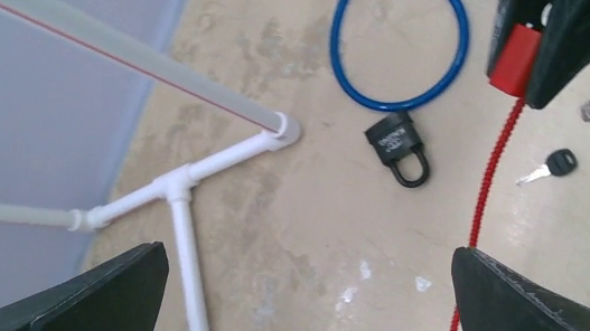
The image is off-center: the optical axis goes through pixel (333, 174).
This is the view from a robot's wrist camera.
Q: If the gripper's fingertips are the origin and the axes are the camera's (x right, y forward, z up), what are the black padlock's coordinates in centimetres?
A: (8.4, 40.3, 5.4)
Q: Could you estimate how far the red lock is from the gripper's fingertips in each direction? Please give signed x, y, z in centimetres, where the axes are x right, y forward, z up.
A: (9.2, 7.4, 7.8)
